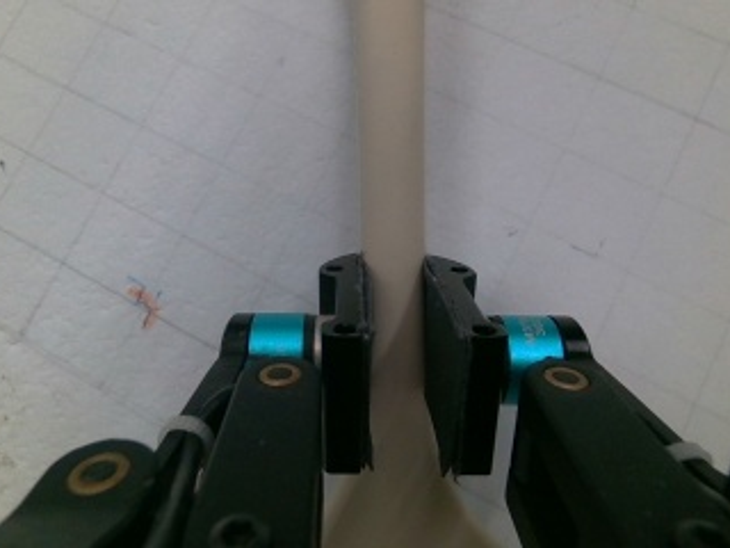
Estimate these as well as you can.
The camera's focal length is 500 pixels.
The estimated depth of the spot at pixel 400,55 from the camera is 3.9 inches.
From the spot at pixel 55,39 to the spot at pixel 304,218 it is 3.3 inches.
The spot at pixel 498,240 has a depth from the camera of 4.5 inches.
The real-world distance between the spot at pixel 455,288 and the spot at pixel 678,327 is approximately 2.4 inches.
